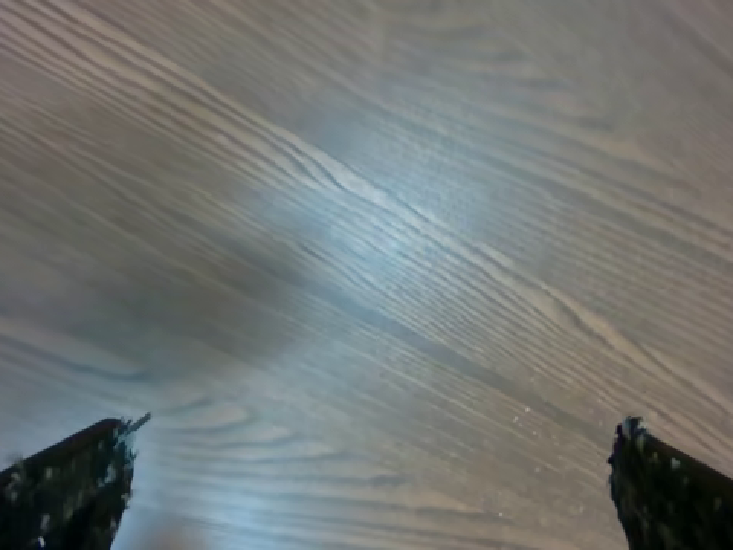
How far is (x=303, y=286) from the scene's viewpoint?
306 mm

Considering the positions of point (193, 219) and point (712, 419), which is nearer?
point (193, 219)

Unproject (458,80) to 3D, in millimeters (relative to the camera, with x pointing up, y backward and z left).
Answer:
(123, -312, -59)

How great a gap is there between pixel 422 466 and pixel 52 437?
0.744 feet

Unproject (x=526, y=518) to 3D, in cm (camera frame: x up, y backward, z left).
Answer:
(-18.1, -36.3, -11.9)

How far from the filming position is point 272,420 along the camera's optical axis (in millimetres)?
311

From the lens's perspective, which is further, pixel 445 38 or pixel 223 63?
pixel 445 38

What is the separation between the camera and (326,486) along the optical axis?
0.33 m

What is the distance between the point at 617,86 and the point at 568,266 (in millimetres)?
129

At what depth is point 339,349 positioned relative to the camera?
315mm

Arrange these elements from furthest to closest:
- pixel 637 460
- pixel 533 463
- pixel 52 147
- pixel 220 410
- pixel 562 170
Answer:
pixel 533 463
pixel 562 170
pixel 220 410
pixel 52 147
pixel 637 460

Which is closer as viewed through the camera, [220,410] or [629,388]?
[220,410]

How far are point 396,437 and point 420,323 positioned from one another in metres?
0.08

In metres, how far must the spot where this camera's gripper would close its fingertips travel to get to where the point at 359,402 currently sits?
0.23

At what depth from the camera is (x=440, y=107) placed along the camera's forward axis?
12.27 inches

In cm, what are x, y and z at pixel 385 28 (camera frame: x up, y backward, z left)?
(14.9, -29.8, -1.2)

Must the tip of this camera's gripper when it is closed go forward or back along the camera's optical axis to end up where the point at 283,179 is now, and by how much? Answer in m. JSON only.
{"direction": "forward", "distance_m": 0.200}

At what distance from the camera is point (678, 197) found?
360 mm

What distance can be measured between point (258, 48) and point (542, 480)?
1.148 feet

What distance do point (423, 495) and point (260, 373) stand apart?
0.14 m

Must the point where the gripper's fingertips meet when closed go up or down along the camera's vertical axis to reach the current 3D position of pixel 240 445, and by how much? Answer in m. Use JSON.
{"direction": "down", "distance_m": 0.072}

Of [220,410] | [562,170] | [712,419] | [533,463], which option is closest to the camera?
[220,410]

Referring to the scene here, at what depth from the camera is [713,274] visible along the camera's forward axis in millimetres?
376

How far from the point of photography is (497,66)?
0.32 metres

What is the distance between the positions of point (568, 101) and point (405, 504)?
11.68 inches

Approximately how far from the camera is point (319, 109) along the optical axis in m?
0.29

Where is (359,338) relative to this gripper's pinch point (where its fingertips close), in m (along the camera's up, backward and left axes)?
(-0.007, -0.222, 0.006)
